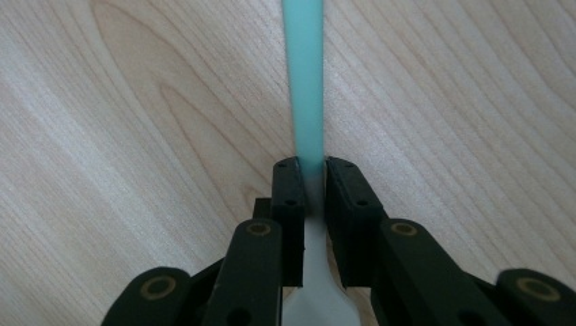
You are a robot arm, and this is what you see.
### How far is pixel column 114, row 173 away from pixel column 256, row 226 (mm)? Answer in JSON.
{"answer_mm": 73}

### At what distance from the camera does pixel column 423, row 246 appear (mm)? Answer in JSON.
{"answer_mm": 62}

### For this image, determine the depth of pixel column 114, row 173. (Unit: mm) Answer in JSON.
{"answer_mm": 111}

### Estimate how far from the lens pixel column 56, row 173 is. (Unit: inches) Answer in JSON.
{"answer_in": 4.4}

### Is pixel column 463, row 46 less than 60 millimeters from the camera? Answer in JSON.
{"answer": false}

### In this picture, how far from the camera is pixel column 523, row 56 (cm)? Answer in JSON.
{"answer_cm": 10.4}

